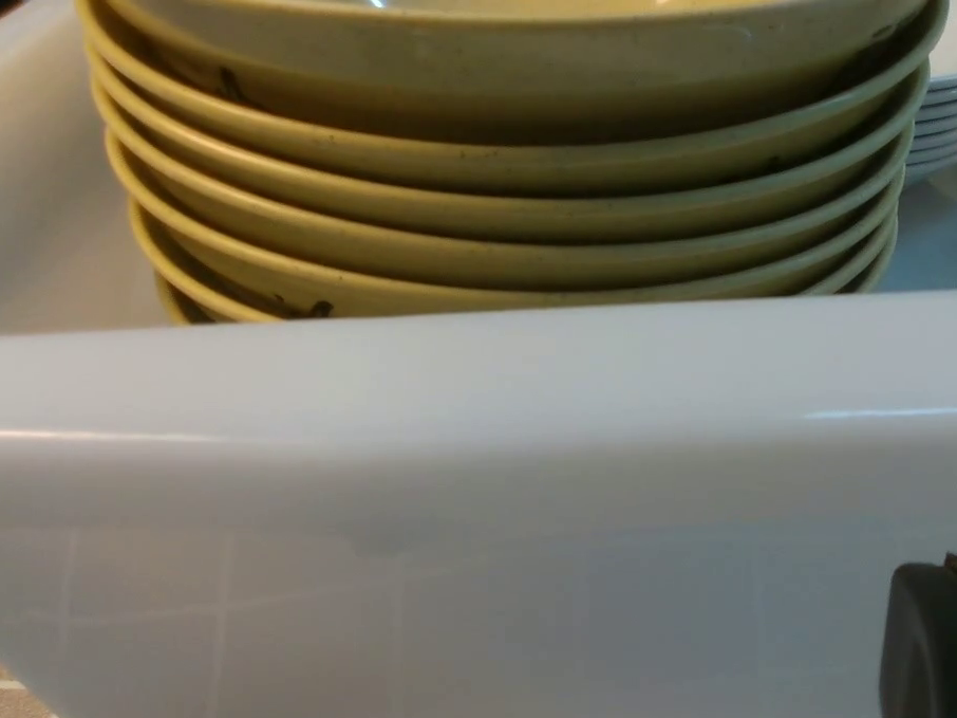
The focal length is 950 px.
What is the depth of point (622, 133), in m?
0.18
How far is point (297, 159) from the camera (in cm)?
18.0
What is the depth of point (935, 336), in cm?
12.8
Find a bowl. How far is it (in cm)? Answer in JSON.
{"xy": [528, 72], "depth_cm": 16.2}
